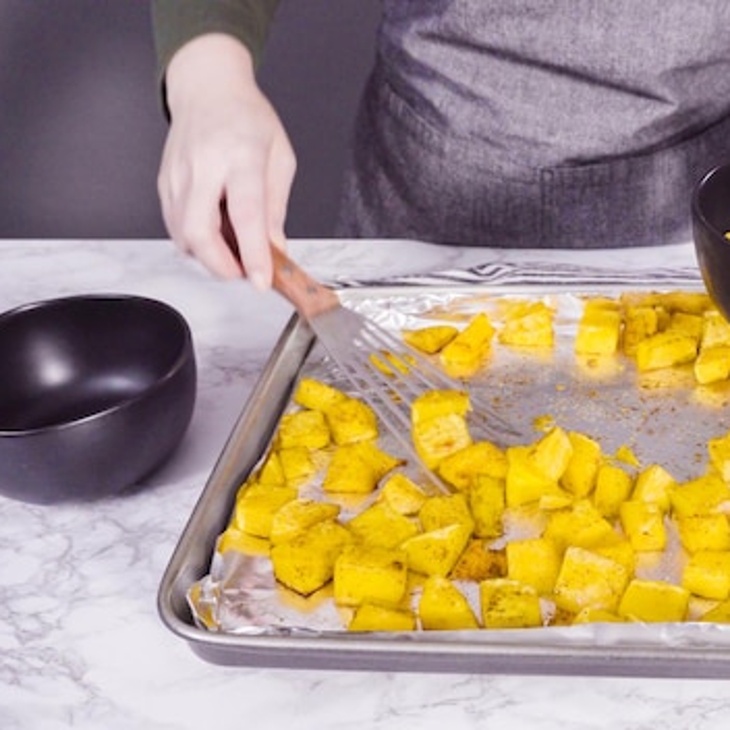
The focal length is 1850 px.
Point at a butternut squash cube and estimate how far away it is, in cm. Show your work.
Position in the image: (310, 556)
Edge pixels: (278, 581), (345, 529)
Size in the image = √((345 − 278)² + (581 − 529)²) = 85 px
Real size ≈ 3.9 cm
Distance = focal length × real size / size in the image = 1850 × 3.9 / 85 = 84.9 cm
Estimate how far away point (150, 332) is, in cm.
96.2
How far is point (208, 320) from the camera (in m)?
1.105
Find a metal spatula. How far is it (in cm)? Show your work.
Position in the image: (374, 359)
Edge pixels: (272, 270), (504, 442)
Size in the image = √((504 − 272)² + (442 − 270)²) = 289 px
Real size ≈ 15.3 cm
Distance = focal length × real size / size in the image = 1850 × 15.3 / 289 = 97.9 cm
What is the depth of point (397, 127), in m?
1.248
